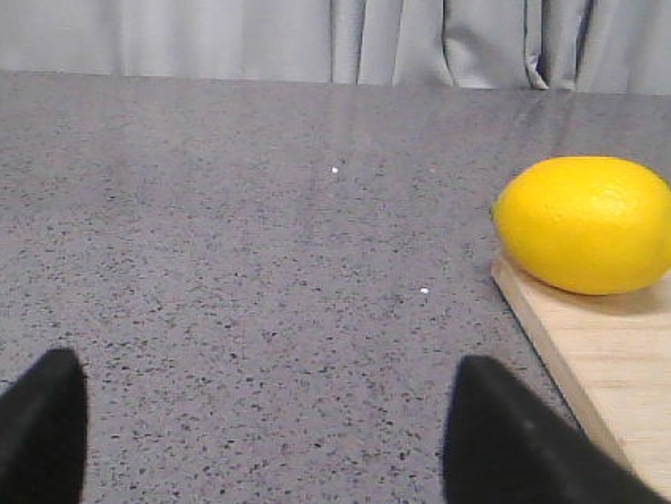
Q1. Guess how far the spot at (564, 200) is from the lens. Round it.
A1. 0.37 m.

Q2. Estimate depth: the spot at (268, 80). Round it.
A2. 0.73 m.

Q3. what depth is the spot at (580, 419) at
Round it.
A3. 0.34 m.

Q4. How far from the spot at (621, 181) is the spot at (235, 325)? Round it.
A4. 0.19 m.

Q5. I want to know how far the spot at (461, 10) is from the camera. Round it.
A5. 0.72 m.

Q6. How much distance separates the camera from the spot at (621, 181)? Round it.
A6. 0.37 m.

